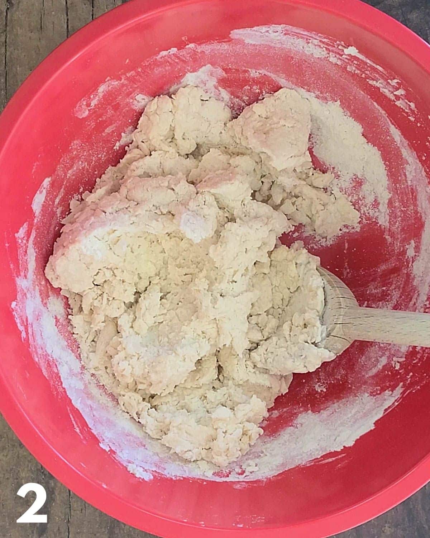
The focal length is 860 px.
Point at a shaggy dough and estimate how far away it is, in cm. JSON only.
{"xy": [201, 269], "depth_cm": 44.8}
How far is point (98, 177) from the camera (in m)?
0.45
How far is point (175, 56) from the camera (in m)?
0.43
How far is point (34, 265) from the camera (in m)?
0.43
